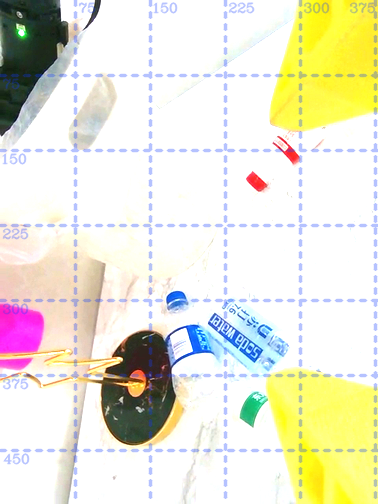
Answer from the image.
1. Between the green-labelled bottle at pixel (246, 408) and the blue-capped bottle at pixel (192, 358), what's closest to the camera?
the green-labelled bottle
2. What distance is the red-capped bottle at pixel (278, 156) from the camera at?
Estimated at 0.437 metres.
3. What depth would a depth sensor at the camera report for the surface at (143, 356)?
Approximately 0.450 metres.
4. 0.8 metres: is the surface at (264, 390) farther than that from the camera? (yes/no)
No.
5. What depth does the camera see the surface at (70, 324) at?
It's about 0.559 metres away.
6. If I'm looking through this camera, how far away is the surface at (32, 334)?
About 0.405 metres.
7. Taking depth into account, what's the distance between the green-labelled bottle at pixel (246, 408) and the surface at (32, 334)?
The distance is about 0.287 metres.
